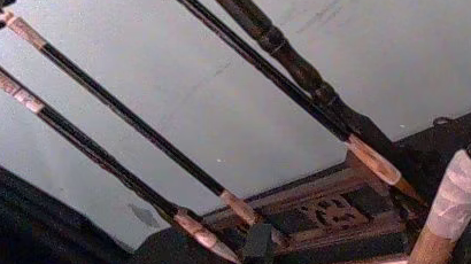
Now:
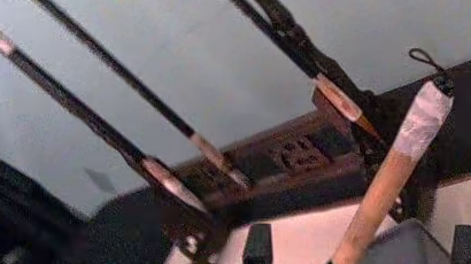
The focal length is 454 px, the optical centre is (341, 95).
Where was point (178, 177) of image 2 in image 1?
[211, 230]
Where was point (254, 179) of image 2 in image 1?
[289, 234]
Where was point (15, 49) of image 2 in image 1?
[42, 108]
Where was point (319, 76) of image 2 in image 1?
[352, 138]
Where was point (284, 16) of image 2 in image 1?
[310, 74]
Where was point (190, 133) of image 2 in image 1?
[219, 190]
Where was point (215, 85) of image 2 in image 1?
[250, 124]
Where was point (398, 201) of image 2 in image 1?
out of view
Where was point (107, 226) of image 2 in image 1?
[151, 263]
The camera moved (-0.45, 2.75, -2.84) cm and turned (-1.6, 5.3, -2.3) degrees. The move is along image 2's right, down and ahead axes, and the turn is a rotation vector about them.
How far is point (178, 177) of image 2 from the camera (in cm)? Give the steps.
Match in image 1: (211, 230)
Lens distortion: small
With the camera's turn undone = (211, 230) rotated by (1.6, -5.3, 2.3) degrees = (160, 214)
Parallax in y = 214 - 177 = 37 px
Pixels from centre = 214 - 95 = 119 px
Depth = (focal length × move down - pixels from centre × move ahead) / parallax = (454 × 2.75 - 119 × (-2.84)) / 37 = (1248.5 - (-337.96)) / 37 = 1586.46 / 37 = 42.9 cm
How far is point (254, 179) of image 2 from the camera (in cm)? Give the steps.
Match in image 1: (289, 234)
Lens distortion: small
With the camera's turn undone = (289, 234) rotated by (1.6, -5.3, 2.3) degrees = (241, 219)
Parallax in y = 219 - 179 = 40 px
Pixels from centre = 219 - 95 = 124 px
Depth = (focal length × move down - pixels from centre × move ahead) / parallax = (454 × 2.75 - 124 × (-2.84)) / 40 = (1248.5 - (-352.16)) / 40 = 1600.66 / 40 = 40.0 cm
